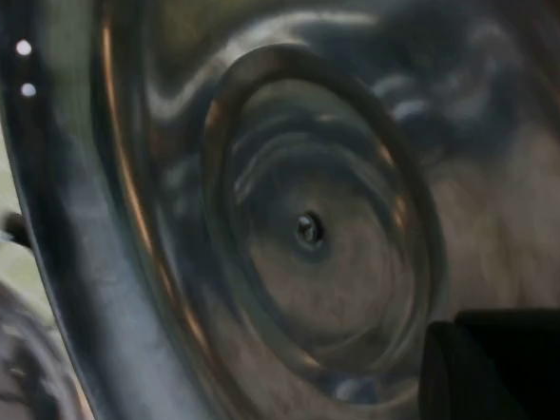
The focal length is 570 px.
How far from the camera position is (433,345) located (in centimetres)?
10.5

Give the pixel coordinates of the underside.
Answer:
[256,221]

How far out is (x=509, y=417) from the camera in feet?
0.253

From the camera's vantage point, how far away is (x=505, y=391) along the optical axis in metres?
0.084

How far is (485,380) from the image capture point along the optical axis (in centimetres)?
8.7
